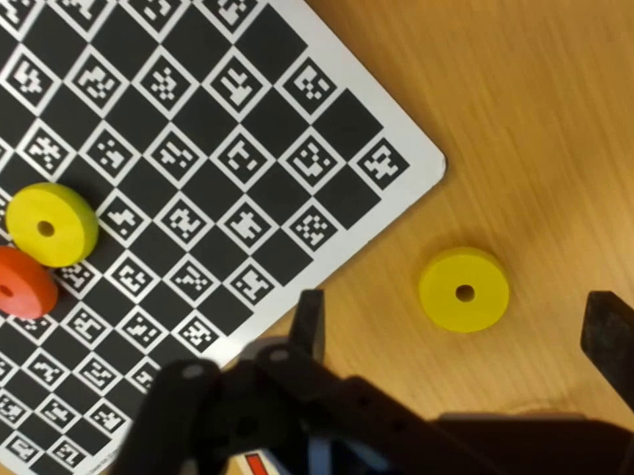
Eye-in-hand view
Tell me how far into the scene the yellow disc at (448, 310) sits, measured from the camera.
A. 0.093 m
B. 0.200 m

B.

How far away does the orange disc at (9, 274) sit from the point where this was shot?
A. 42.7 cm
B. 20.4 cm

B.

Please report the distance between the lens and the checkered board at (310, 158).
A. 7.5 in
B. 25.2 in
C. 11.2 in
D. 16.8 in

A.

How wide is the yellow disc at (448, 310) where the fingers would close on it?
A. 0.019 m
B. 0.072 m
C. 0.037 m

C.

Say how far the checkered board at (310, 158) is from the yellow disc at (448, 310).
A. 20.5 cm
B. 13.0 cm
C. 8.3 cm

C.

